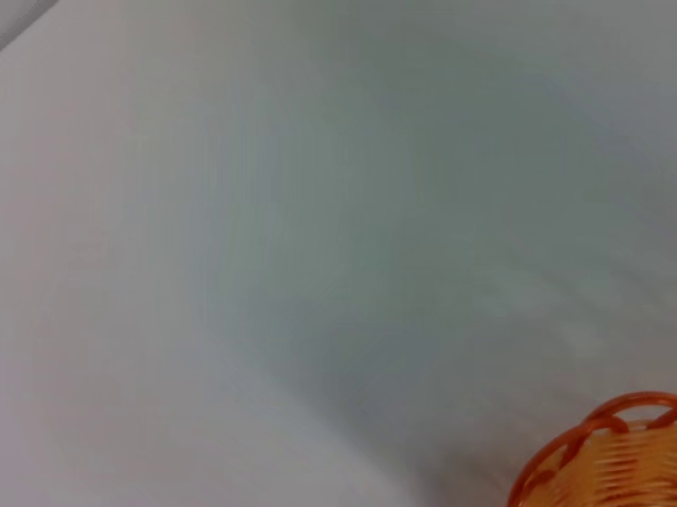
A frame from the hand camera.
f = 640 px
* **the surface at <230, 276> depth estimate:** 240 millimeters
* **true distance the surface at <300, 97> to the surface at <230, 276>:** 80 millimeters
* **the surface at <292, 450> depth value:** 221 millimeters
